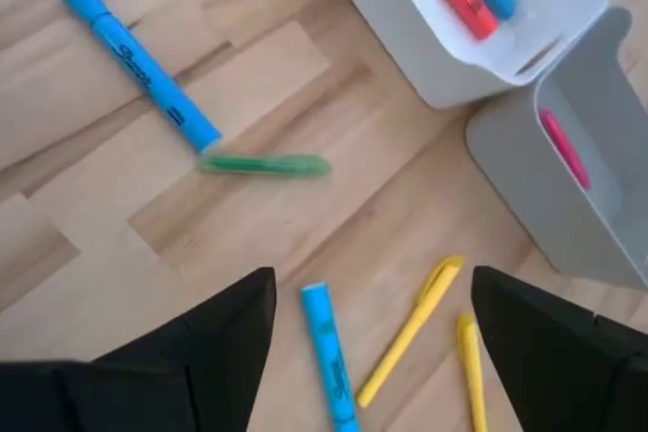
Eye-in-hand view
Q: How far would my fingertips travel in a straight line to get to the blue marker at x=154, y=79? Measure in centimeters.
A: ~19.5 cm
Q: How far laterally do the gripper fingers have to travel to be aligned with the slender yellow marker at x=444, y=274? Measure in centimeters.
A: 6.8 cm to the right
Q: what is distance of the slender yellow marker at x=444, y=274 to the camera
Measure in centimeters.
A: ~30.1 cm
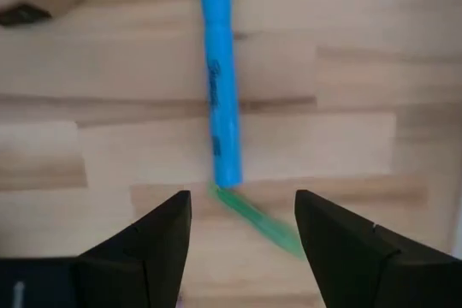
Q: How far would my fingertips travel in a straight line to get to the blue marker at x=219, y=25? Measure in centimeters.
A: ~9.7 cm
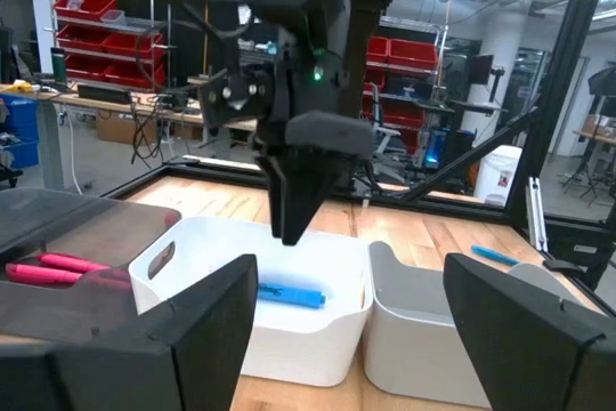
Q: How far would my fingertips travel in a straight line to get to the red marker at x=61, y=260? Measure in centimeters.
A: ~41.0 cm
